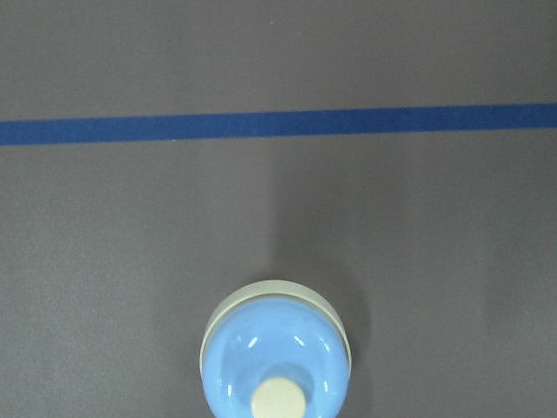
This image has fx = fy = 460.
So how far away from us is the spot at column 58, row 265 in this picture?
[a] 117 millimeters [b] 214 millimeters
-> b
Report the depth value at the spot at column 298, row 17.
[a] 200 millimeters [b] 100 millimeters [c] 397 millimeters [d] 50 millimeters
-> a
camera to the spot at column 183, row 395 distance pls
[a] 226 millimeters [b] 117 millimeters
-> a
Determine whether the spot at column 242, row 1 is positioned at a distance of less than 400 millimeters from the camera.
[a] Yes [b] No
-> a
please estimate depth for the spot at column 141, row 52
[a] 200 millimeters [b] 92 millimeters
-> a
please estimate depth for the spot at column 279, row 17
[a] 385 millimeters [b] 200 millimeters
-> b
